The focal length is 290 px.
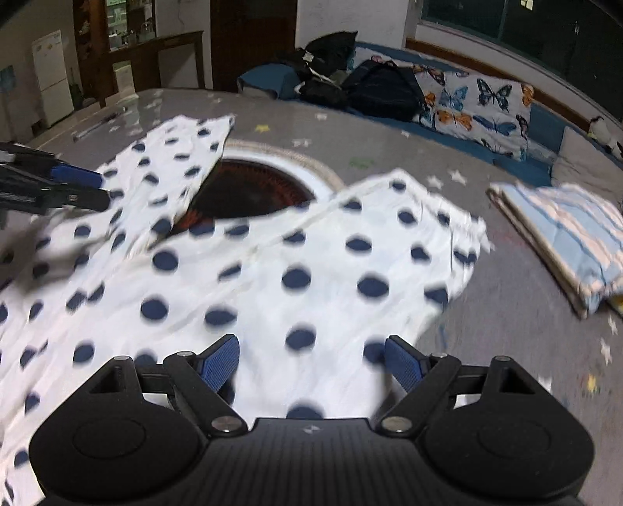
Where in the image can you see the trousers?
[312,265]

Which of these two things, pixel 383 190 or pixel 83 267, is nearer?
pixel 83 267

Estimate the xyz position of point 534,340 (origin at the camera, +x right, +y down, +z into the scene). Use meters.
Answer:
(0.177, 0.057, 0.175)

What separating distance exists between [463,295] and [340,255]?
0.101m

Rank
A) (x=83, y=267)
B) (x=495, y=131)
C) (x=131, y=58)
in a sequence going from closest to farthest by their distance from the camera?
(x=83, y=267)
(x=495, y=131)
(x=131, y=58)

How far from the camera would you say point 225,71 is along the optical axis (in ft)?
6.894

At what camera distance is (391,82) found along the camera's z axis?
48.66 inches

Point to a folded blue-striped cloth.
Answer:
[565, 234]

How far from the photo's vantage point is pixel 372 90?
4.064 ft

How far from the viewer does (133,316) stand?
0.162 metres

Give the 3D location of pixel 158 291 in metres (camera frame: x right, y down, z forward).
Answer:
(-0.106, 0.015, 0.178)

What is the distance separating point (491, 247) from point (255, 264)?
0.714ft

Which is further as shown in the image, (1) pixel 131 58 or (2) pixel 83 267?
(1) pixel 131 58

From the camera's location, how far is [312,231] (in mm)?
229

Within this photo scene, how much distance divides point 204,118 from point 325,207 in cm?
30.6

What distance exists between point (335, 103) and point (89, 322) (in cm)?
145.4

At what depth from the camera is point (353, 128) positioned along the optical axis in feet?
1.279

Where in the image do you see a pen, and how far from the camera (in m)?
[93,127], 0.405 m

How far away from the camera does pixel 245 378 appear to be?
0.492 ft

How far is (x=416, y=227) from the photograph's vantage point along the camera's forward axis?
239 mm
